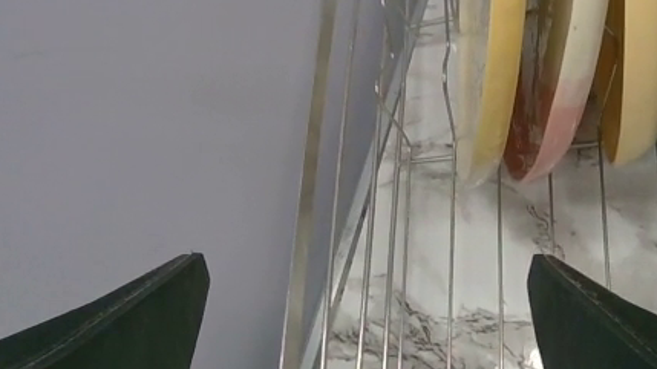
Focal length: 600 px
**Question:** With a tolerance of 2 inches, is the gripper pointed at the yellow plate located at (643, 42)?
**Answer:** no

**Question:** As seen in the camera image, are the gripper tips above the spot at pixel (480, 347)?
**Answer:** Yes.

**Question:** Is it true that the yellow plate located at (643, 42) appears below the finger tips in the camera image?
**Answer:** No.

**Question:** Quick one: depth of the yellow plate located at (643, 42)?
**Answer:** 8.5 inches.

